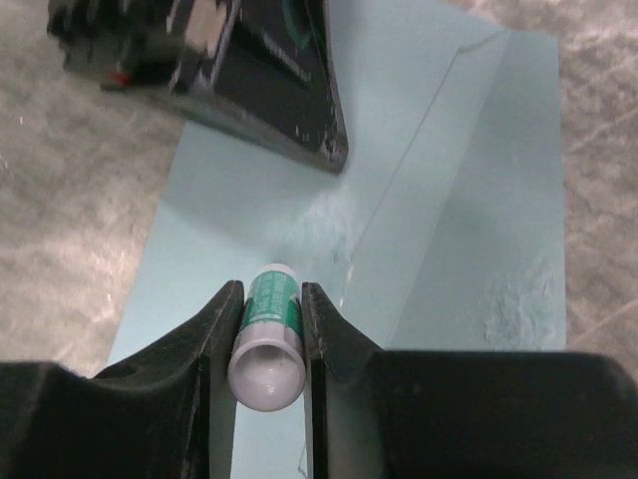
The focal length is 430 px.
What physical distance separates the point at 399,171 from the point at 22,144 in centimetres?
15.5

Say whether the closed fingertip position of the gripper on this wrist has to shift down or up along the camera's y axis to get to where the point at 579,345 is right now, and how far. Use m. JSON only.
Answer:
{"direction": "down", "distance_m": 0.029}

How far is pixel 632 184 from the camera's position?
19.0 centimetres

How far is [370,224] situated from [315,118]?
0.173 ft

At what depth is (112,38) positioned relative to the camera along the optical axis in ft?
0.309

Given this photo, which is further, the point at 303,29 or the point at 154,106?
the point at 154,106

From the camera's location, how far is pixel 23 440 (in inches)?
1.24

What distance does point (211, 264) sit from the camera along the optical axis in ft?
0.583

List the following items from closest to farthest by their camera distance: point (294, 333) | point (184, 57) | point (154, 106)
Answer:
point (184, 57) → point (294, 333) → point (154, 106)

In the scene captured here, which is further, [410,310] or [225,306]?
[410,310]

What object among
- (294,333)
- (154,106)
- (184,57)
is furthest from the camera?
(154,106)

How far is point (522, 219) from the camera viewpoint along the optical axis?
0.171 meters

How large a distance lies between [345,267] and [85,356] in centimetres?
11.8

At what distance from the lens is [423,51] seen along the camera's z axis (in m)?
0.176

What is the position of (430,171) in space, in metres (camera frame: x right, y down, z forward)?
(0.045, -0.028, 0.181)

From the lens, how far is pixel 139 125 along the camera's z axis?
171 millimetres

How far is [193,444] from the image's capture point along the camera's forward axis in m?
0.072

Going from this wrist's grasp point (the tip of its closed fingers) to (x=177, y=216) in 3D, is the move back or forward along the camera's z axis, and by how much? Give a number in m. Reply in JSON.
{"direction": "forward", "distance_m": 0.026}

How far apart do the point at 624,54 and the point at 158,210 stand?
0.202 meters

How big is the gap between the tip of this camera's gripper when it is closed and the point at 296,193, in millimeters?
47

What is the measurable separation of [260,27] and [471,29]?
0.103m

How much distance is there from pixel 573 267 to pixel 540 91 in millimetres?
76

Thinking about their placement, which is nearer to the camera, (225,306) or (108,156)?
(225,306)

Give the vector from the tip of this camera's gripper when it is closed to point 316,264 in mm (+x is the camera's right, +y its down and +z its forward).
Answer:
(14, -7, 32)

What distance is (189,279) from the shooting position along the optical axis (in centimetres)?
17.8

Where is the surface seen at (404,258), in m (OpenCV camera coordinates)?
(0.035, 0.008, 0.183)

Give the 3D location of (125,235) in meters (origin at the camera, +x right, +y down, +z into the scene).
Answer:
(-0.081, -0.002, 0.175)
